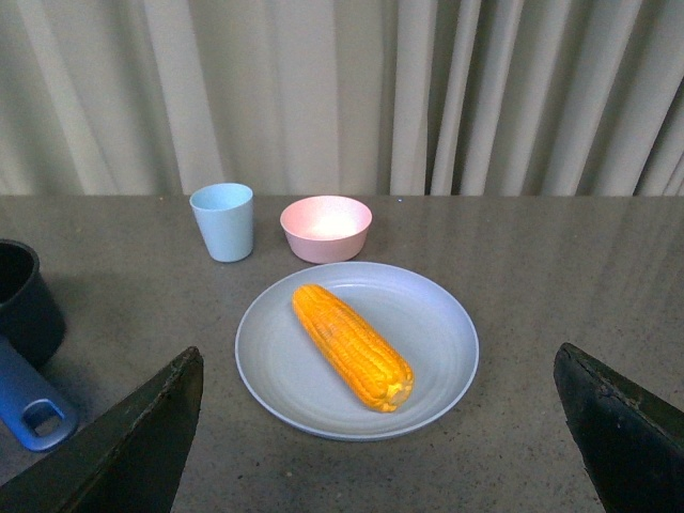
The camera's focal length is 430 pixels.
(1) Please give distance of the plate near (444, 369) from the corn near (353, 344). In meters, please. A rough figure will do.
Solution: about 0.09 meters
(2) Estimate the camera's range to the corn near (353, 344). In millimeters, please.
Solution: about 365 millimeters
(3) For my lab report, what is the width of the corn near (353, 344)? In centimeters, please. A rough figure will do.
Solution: about 5 centimeters
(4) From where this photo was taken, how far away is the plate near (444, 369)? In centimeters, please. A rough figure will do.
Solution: about 40 centimeters
